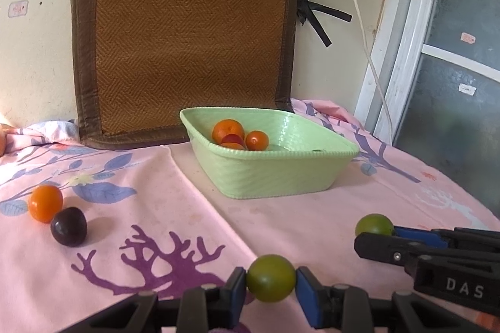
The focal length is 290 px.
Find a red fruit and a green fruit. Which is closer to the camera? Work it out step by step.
Red fruit: at (234, 139), depth ≈ 32.6 cm
Green fruit: at (271, 278), depth ≈ 14.3 cm
Compare the depths: 14.3 < 32.6
Answer: green fruit
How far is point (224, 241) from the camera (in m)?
0.211
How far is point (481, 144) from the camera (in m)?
0.478
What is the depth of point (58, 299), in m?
0.130
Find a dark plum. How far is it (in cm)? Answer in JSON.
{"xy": [68, 227], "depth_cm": 16.0}
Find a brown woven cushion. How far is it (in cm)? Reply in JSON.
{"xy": [187, 41], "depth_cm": 37.7}
